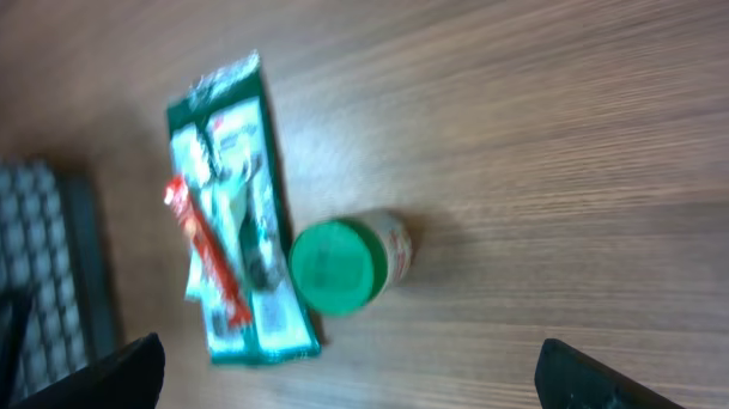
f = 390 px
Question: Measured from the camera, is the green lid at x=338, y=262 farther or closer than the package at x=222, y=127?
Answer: closer

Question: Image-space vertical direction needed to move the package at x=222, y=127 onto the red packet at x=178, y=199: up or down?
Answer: down

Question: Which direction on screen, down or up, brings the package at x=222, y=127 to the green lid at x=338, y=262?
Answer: down

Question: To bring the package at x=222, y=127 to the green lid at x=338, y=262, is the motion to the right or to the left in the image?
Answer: right

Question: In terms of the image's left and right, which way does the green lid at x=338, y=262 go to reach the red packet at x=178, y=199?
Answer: left

